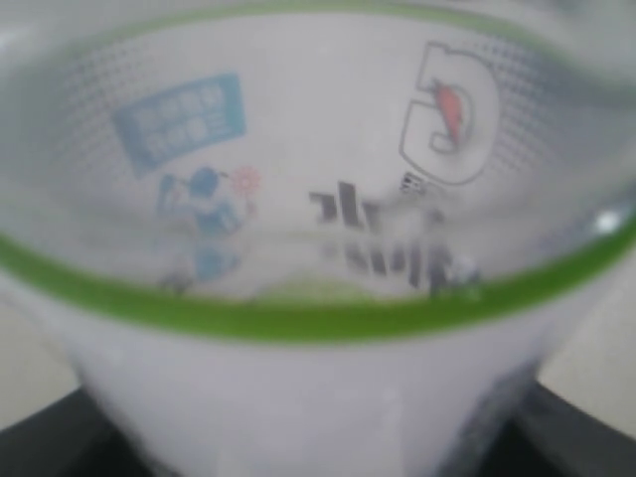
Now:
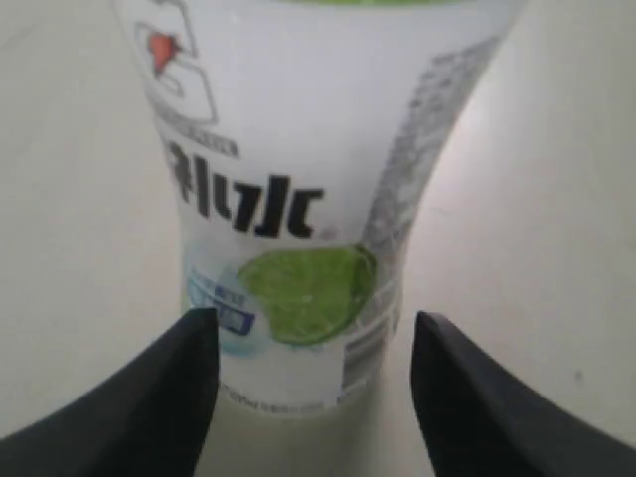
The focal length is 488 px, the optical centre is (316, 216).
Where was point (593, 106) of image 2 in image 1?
out of view
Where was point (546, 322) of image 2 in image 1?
out of view
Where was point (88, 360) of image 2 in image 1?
out of view
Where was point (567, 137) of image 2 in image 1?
out of view
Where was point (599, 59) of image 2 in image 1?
out of view
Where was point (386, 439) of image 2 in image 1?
out of view
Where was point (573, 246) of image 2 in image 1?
out of view
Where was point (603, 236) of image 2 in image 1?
out of view
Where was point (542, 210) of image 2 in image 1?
out of view
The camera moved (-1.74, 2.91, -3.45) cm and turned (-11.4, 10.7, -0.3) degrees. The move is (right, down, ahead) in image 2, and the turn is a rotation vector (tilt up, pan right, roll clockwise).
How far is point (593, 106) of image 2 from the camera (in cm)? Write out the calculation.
In image 1: out of view, so can't triangulate
Depth ≈ 29.4 cm
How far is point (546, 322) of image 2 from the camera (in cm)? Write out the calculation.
In image 1: out of view, so can't triangulate
Depth ≈ 19.1 cm
